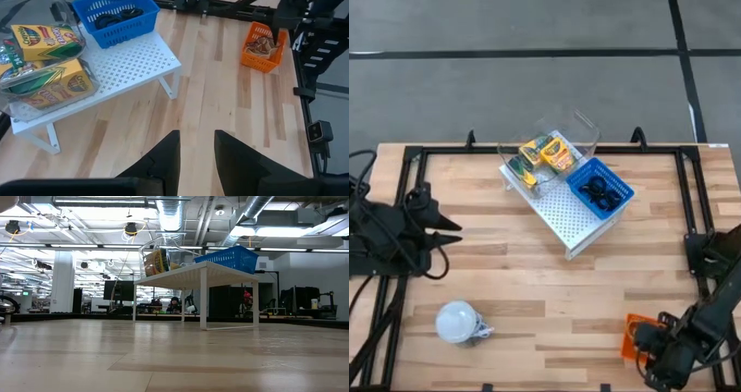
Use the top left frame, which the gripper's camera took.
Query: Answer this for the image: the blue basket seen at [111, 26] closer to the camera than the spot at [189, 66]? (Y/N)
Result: Y
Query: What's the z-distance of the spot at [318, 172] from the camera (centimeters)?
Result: roughly 43.5 cm
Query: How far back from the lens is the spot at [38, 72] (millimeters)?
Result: roughly 264 mm
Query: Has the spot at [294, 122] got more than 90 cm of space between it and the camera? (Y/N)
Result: N
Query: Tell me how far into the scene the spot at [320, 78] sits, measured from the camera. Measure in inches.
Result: roughly 65.9 in
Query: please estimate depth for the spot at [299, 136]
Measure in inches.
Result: roughly 19.0 in
